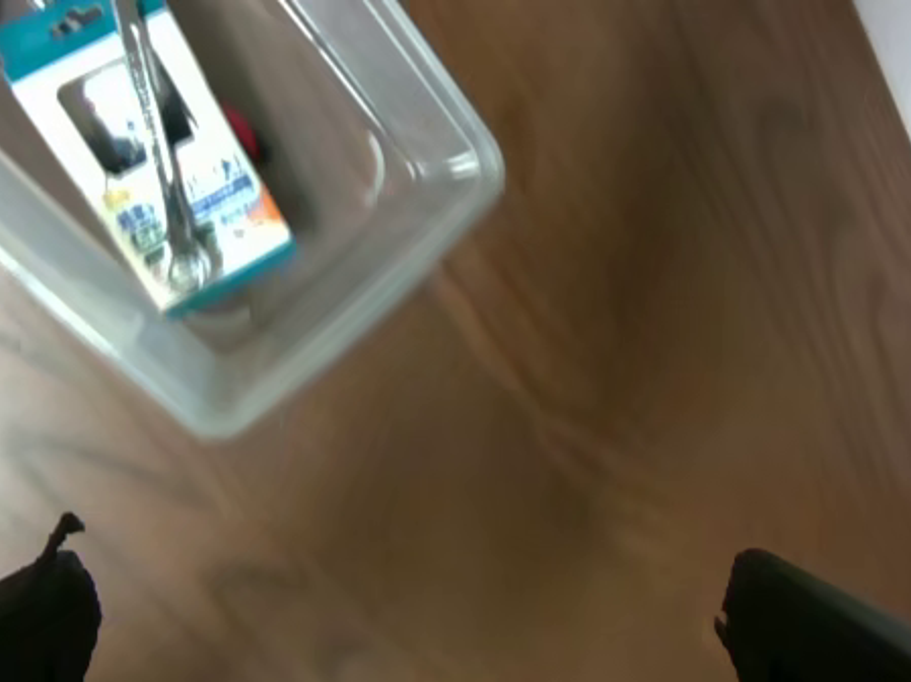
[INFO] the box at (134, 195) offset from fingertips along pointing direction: 24 centimetres.
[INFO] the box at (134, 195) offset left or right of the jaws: Left 13 centimetres.
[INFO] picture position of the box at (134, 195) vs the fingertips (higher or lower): Higher.
